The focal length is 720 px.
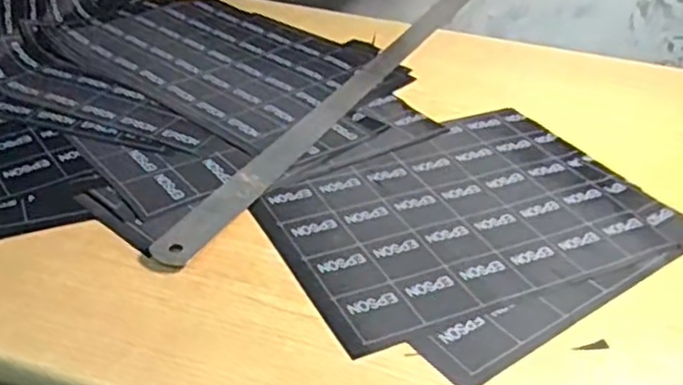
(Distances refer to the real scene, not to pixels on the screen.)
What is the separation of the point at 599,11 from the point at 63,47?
0.647 metres

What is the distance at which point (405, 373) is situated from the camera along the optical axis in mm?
384

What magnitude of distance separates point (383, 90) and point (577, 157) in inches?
7.15

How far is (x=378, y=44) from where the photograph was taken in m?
0.755

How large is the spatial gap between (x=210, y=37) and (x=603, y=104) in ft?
1.273

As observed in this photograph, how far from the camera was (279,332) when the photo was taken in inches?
15.78

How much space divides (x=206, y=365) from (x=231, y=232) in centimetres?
11.3

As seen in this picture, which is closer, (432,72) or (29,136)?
(29,136)

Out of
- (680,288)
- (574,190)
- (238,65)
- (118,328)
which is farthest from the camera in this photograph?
(238,65)

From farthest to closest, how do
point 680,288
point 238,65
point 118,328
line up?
point 238,65 → point 680,288 → point 118,328

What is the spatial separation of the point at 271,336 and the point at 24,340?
0.132 metres

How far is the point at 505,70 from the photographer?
71.2 cm

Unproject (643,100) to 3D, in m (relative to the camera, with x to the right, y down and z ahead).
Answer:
(0.281, -0.085, 0.681)

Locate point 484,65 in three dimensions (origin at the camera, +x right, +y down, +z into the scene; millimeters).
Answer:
(142, -126, 719)

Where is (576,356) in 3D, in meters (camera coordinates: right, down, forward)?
(0.131, 0.092, 0.407)

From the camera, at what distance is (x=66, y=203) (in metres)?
0.484

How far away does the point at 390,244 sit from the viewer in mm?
475

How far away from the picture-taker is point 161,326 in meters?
0.401

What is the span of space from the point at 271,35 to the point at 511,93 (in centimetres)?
25.5

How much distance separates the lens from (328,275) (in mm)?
443

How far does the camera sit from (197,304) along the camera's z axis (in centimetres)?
41.6

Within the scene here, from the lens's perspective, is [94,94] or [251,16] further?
[251,16]

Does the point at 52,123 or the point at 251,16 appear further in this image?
the point at 251,16
